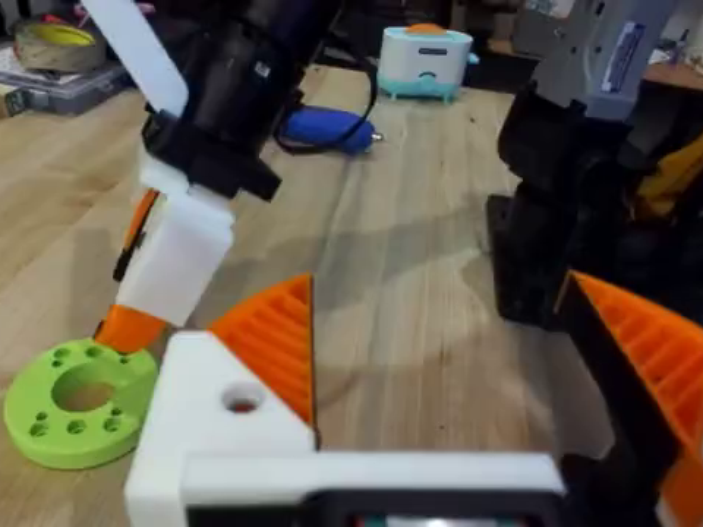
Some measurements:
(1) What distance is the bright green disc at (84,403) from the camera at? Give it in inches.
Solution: The bright green disc at (84,403) sits about 12.5 inches away.
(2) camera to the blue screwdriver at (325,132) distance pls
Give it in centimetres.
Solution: That's 63.8 centimetres.
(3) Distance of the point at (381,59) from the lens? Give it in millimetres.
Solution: Roughly 825 millimetres from the viewpoint.
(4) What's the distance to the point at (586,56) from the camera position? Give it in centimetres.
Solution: 37.9 centimetres or so.
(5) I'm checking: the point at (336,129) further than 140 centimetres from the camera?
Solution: nope
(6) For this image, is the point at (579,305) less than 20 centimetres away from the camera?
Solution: yep
